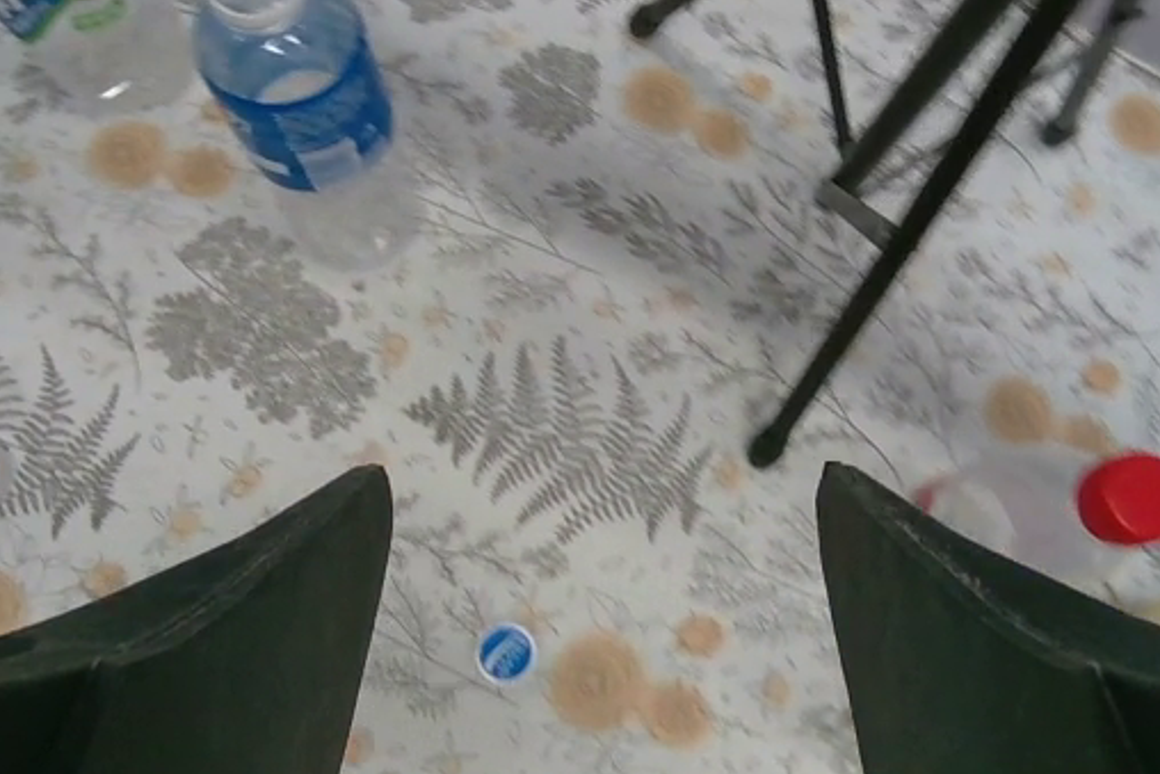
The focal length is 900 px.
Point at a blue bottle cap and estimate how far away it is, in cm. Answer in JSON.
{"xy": [508, 647], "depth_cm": 41.9}
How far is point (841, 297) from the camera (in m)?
0.489
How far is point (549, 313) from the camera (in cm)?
47.2
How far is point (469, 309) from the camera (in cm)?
46.9
